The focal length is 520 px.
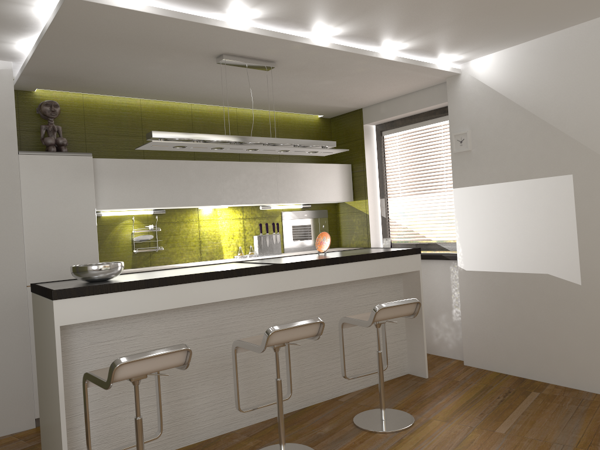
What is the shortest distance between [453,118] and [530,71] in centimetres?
79

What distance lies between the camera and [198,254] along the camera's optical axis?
5246mm

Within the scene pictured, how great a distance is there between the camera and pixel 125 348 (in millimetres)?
3187

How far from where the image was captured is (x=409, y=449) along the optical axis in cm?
314

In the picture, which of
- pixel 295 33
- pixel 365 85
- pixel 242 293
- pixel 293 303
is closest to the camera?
pixel 242 293

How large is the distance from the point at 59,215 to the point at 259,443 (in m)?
2.31

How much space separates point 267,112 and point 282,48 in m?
2.10

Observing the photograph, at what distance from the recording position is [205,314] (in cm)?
352

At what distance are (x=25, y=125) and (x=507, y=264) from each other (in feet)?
13.9

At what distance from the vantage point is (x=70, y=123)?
15.0 ft

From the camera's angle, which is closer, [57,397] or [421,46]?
[57,397]

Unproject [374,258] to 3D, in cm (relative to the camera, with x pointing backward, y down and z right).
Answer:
(-417, 27, 60)

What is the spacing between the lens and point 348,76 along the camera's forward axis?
4.55 metres

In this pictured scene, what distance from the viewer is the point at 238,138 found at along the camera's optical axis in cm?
380

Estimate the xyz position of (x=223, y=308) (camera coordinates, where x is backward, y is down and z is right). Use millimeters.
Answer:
(-3596, 578, -529)

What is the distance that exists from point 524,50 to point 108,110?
3.63 metres

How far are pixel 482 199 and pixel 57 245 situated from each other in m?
3.56

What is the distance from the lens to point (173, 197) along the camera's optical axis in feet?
15.6

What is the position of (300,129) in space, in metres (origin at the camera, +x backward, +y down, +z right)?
(-6.06, -1.12, 0.00)

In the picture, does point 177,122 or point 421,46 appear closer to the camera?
point 421,46

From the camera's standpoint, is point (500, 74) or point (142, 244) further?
point (142, 244)

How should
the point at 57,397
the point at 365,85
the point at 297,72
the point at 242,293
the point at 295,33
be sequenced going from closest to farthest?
the point at 57,397 < the point at 242,293 < the point at 295,33 < the point at 297,72 < the point at 365,85

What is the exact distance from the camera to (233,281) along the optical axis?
342cm
